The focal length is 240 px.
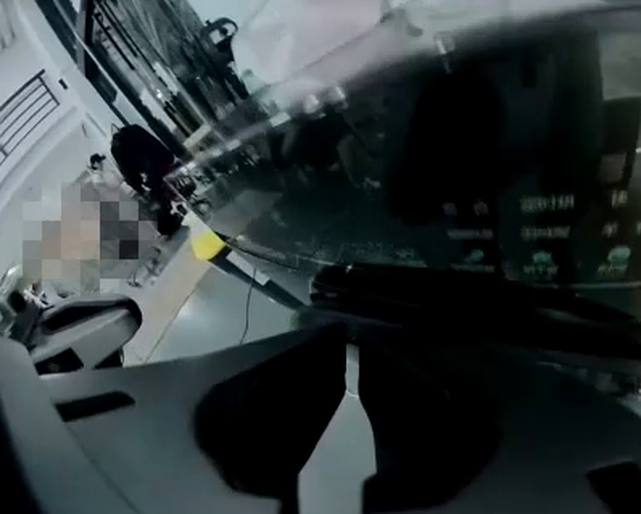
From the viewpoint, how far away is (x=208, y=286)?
6.269ft

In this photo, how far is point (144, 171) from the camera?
2.46 metres

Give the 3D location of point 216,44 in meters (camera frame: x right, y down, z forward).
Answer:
(-0.381, -0.692, 0.614)

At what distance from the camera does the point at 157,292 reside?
2.50 meters

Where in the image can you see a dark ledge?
[483,305]

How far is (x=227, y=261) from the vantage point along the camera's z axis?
955 millimetres

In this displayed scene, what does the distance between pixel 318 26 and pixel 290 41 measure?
0.03m

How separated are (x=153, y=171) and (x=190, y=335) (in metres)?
2.00

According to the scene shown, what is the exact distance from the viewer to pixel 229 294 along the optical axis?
168.2 centimetres

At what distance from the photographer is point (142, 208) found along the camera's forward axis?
3.66 m

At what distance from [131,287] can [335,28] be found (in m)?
4.14

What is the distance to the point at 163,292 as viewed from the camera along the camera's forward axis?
2381 millimetres

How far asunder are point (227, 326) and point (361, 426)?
1005 mm

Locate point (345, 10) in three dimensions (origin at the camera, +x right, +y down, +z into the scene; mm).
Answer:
(16, -228, 157)

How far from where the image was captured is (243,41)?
8.34 inches
